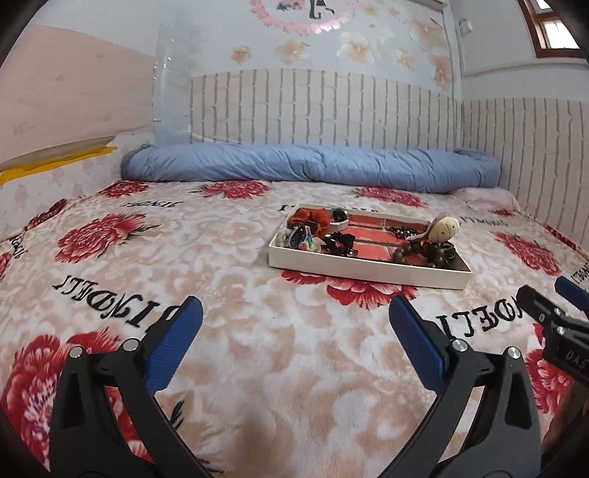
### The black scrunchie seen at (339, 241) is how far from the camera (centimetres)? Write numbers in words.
forty-one centimetres

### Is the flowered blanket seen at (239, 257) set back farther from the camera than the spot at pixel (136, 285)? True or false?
true

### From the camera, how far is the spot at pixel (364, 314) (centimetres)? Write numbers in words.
twenty-five centimetres

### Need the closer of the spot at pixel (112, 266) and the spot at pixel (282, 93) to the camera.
the spot at pixel (112, 266)

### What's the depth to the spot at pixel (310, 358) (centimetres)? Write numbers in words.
twenty centimetres

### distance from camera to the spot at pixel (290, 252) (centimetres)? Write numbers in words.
thirty-three centimetres

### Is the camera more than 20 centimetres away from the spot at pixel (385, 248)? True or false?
true

